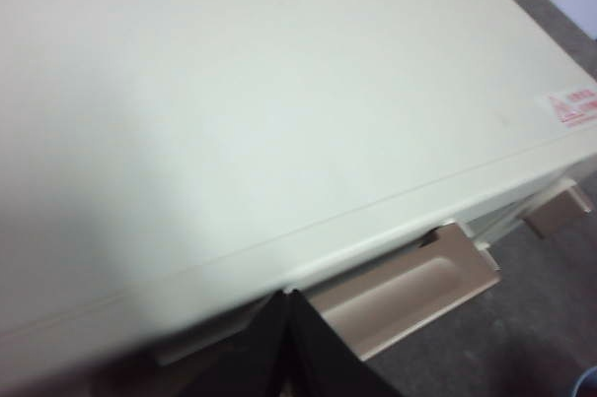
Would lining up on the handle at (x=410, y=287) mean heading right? Yes
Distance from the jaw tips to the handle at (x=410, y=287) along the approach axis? 0.024 m
